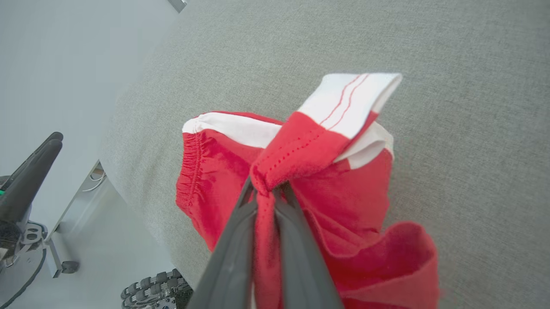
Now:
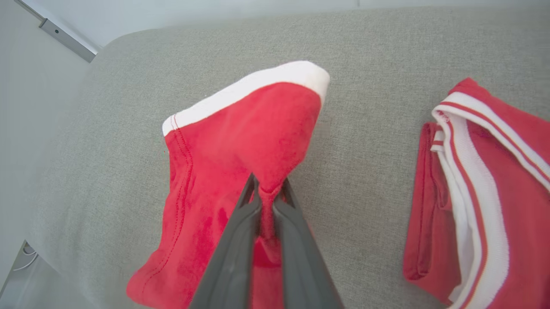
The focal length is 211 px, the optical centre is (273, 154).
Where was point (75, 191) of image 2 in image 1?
[164, 131]
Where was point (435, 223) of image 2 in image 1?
out of view
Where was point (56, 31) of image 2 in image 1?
out of view
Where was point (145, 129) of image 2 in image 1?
[254, 79]
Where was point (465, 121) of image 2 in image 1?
out of view
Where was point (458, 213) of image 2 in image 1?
out of view
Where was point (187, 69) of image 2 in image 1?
[311, 19]
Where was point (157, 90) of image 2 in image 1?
[271, 38]
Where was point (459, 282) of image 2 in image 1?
out of view
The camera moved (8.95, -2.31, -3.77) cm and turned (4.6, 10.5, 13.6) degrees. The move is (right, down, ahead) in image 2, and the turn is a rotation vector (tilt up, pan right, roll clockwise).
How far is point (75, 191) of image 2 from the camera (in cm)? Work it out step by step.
Match in image 1: (164, 131)
Lens distortion: too large to triangulate
Estimated depth ≈ 31.5 cm
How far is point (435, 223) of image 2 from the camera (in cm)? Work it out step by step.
Match in image 1: out of view, so can't triangulate
Estimated depth ≈ 14.5 cm
